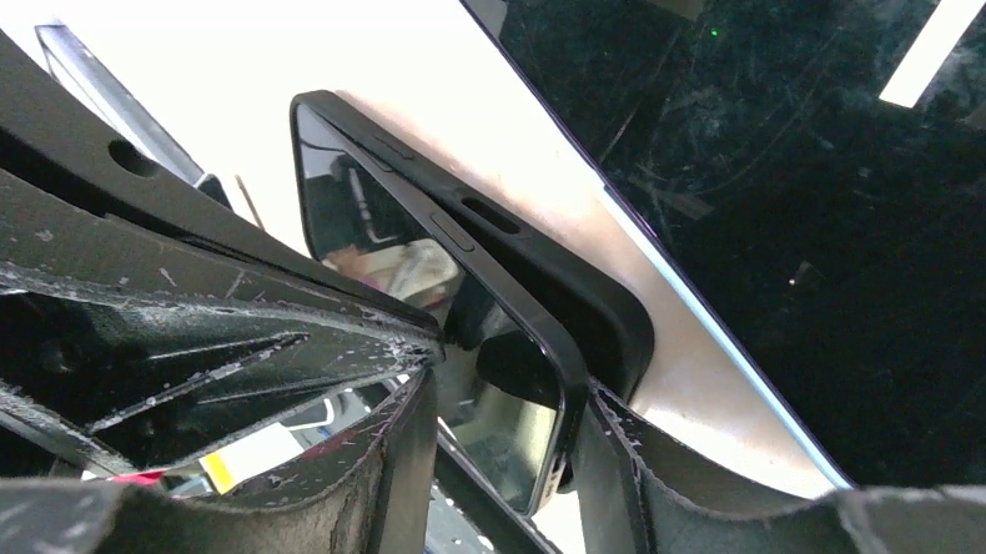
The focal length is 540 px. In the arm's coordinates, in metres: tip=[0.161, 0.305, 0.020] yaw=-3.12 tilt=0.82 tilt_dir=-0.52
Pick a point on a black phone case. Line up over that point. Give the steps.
Black phone case: pixel (599, 311)
Spot straight below the gripper: (506, 377)
Gap right in the picture ≈ 0.027 m
Gap up in the picture ≈ 0.029 m
Picture right, in the arm's axes = (cos(yaw), sin(yaw)) = (cos(-3.12), sin(-3.12)) = (-1.000, -0.022)
Picture up, in the arm's axes = (-sin(yaw), cos(yaw)) = (0.022, -1.000)
Move = gap right * picture right + gap up * picture up = 0.027 * (-1.000, -0.022) + 0.029 * (0.022, -1.000) = (-0.026, -0.030) m
Goal = tip + move = (0.161, 0.305) + (-0.026, -0.030) = (0.135, 0.275) m
Distance to move = sqrt((-0.026)^2 + (-0.030)^2) = 0.040 m
Lined up before moving (within 0.02 m)? 0.040 >= 0.02, so no
